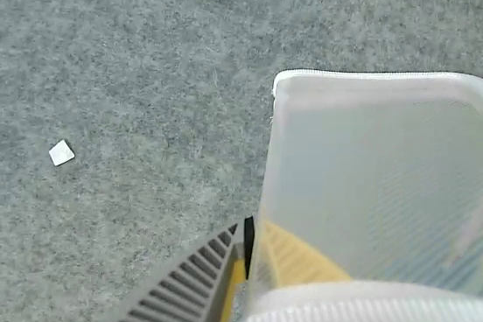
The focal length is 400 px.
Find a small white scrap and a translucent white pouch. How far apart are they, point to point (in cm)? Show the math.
Small white scrap: pixel (61, 153), depth ~ 25.5 cm
Translucent white pouch: pixel (394, 181), depth ~ 19.4 cm
Offset across the image ~ 19.4 cm
Depth offset = 25.5 - 19.4 = 6.1 cm
Straight-line distance = sqrt(offset across the image**2 + depth offset**2) = sqrt(19.4**2 + 6.1**2) = 20.3 cm
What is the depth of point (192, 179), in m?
0.261
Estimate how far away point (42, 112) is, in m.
0.252
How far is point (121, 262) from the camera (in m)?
0.263
